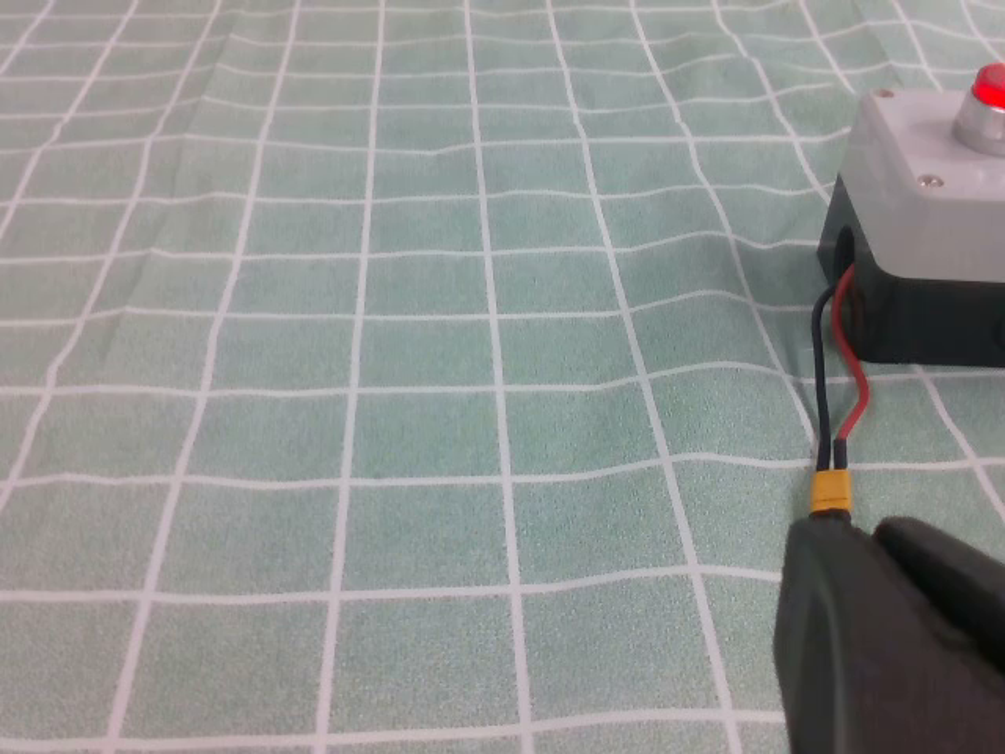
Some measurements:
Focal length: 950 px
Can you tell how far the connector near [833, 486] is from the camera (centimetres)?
27.8 cm
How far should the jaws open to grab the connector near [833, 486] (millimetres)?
11 mm
